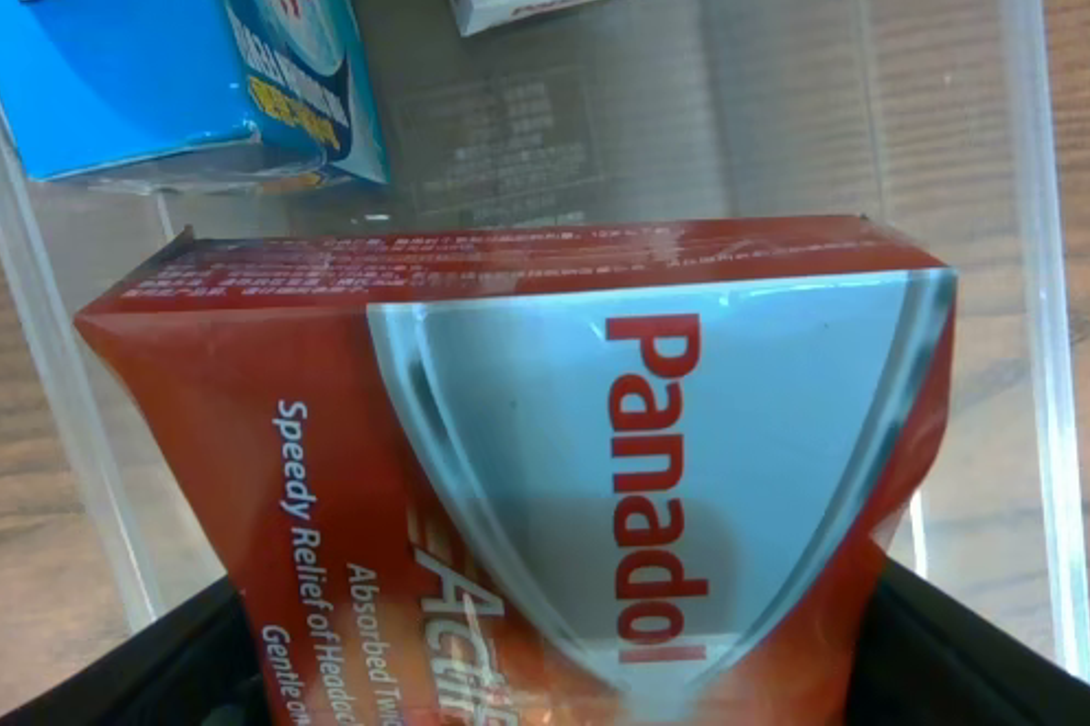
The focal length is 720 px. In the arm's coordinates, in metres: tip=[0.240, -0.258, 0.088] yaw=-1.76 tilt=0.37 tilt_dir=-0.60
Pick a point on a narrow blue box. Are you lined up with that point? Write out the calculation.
Narrow blue box: pixel (172, 44)
Going straight down, the gripper lands at: (540, 584)
Offset right in the image ≈ -0.040 m
Offset up in the image ≈ 0.066 m
Image right, in the arm's axes = (cos(yaw), sin(yaw)) = (cos(-1.76), sin(-1.76)) = (-0.188, -0.982)
Image up, in the arm's axes = (-sin(yaw), cos(yaw)) = (0.982, -0.188)
Move = offset right · image right + offset up · image up = -0.040 · (-0.188, -0.982) + 0.066 · (0.982, -0.188) = (0.072, 0.027) m
Goal = tip + move = (0.240, -0.258) + (0.072, 0.027) = (0.312, -0.231) m
Length of the move = √(0.072² + 0.027²) = 0.077 m
Lined up (within 0.02 m)? 0.077 ≥ 0.02, so no
